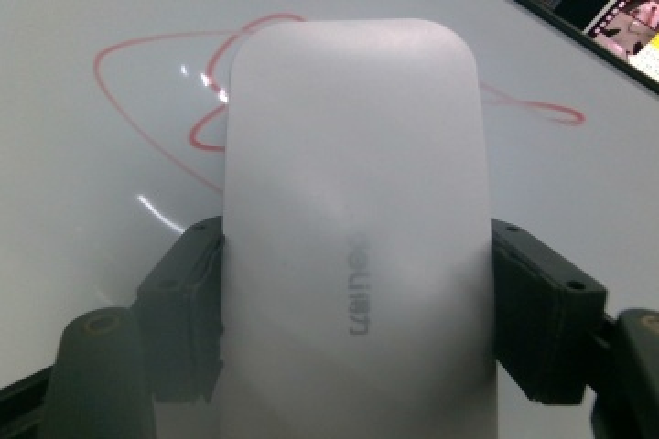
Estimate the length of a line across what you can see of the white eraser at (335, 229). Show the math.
True span ≈ 5.8 cm
Opposite edges: (224, 229), (489, 229)
Apparent span = 489 − 224 = 265 px
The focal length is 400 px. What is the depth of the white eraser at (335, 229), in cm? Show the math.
Depth = focal length × true span ÷ apparent span = 400 × 5.8 ÷ 265 = 8.8 cm
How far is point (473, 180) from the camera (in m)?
0.089
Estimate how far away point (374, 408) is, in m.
0.083
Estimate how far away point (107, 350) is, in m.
0.058
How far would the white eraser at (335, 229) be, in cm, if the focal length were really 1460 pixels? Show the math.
Depth = focal length × true span ÷ apparent span = 1460 × 5.8 ÷ 265 = 32.0 cm
